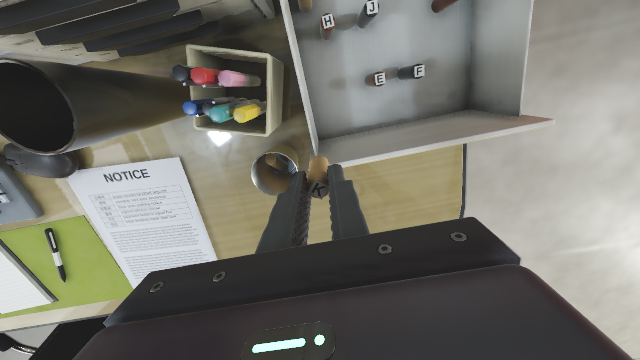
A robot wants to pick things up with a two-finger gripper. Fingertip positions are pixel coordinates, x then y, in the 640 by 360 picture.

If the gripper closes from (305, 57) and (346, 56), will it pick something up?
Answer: No

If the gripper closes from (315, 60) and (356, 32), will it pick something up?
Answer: No

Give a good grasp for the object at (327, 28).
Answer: [[312, 27], [342, 29]]

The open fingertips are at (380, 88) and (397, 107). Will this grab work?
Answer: No

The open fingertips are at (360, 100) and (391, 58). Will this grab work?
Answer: Yes

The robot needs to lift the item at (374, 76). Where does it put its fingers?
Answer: [[373, 94], [374, 63]]

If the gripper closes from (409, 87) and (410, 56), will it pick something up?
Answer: Yes

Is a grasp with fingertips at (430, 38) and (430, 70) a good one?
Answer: No

